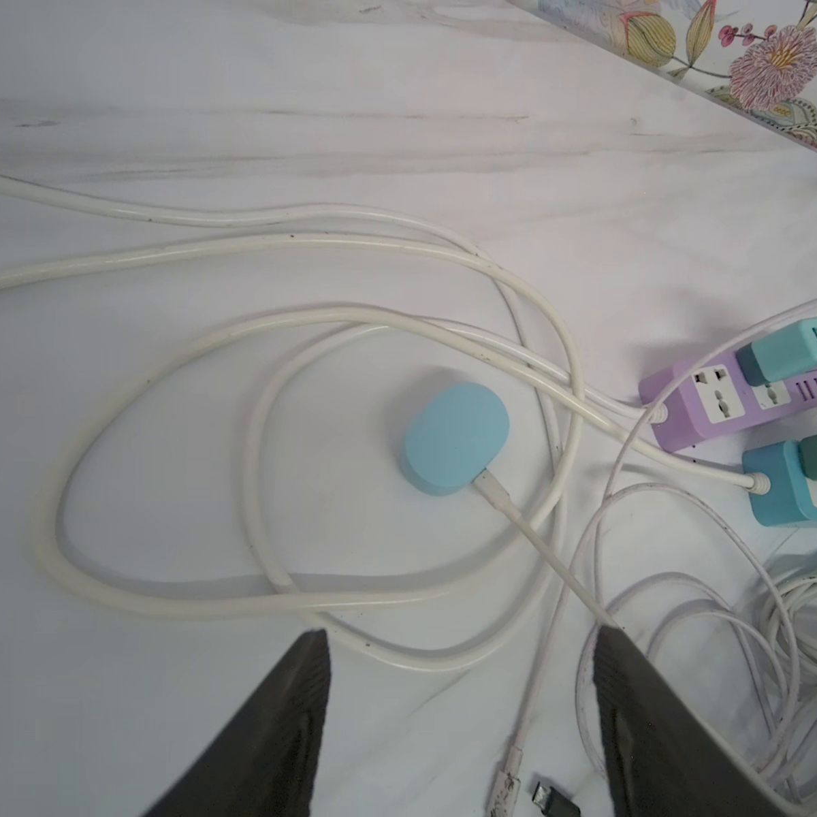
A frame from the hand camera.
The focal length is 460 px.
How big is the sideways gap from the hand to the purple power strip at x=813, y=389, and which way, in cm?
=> Right 24.8 centimetres
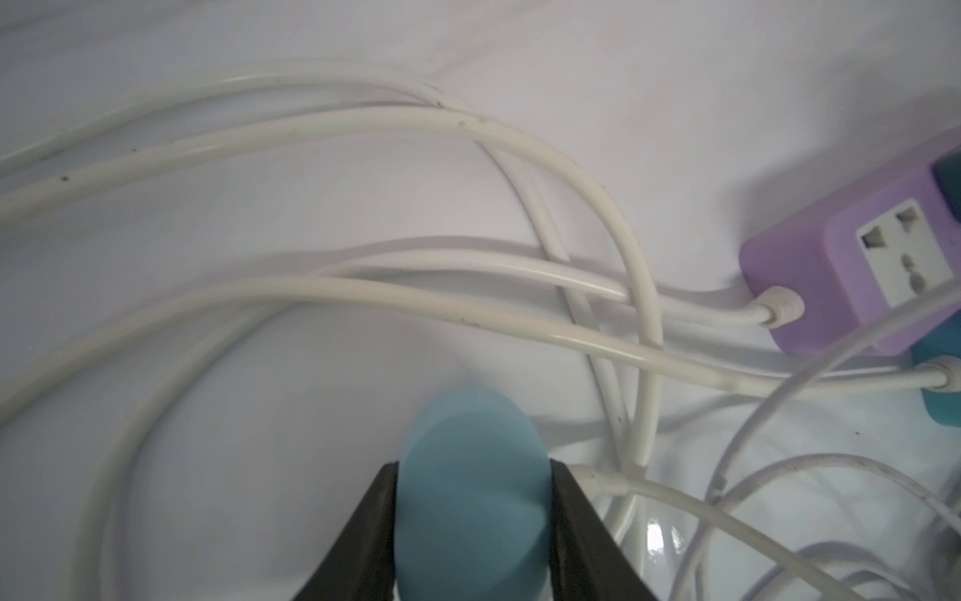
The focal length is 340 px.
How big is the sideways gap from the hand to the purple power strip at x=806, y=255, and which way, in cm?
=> Right 11.7 centimetres
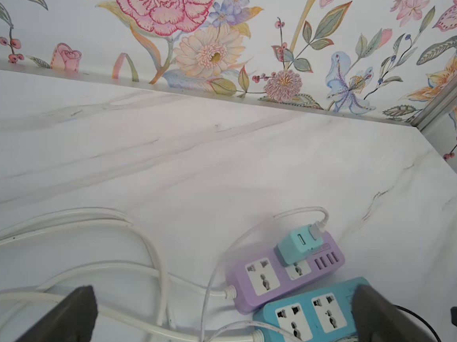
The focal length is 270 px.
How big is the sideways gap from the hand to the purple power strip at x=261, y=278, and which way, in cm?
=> Right 4.2 centimetres
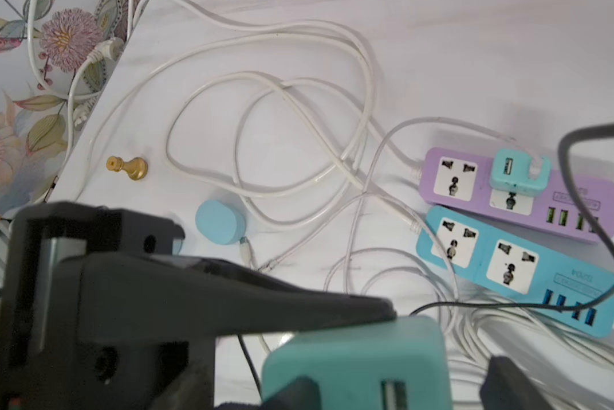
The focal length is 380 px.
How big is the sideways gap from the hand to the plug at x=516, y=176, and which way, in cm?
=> Right 13.7 centimetres
